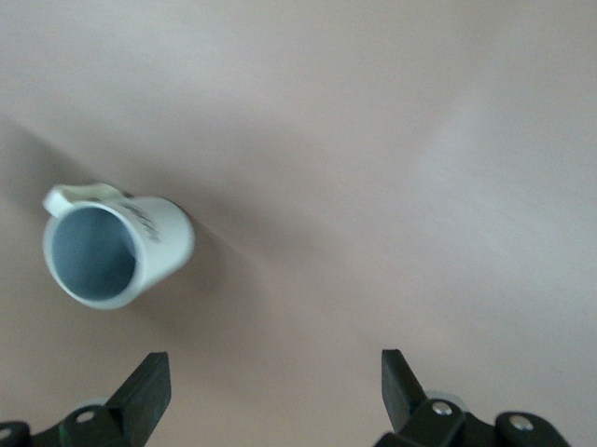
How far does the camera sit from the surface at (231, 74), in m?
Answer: 0.326 m from the camera.
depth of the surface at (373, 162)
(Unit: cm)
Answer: That's 32.5 cm.
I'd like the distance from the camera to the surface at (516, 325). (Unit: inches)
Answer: 12.9 in, roughly.
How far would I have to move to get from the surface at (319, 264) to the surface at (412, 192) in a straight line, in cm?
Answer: They're about 10.8 cm apart.
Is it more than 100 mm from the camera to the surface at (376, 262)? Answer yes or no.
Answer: Yes.
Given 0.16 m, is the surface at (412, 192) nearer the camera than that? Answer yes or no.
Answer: No.
